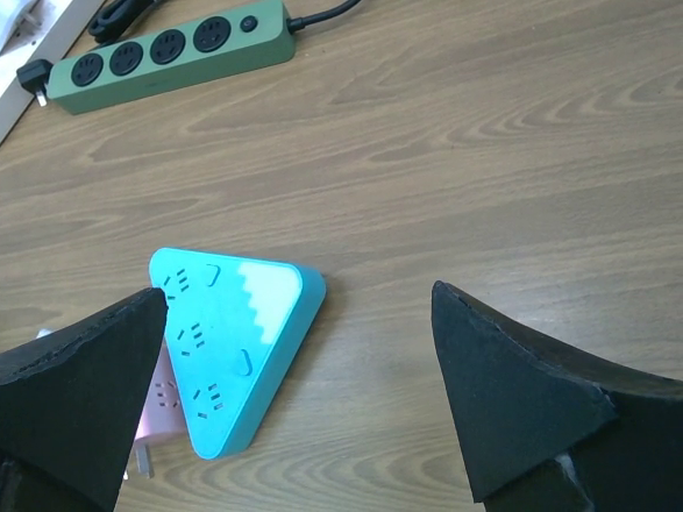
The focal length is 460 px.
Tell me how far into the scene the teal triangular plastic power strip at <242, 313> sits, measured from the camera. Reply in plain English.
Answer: Seen from the camera, the teal triangular plastic power strip at <242, 313> lies at a depth of 29.3 cm.
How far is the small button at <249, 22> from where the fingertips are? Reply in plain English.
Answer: The small button at <249, 22> is located 31.2 cm from the end effector's fingertips.
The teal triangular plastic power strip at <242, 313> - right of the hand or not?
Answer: nope
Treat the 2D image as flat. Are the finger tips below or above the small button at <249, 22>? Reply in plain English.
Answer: The finger tips appear below the small button at <249, 22> in the 2D image.
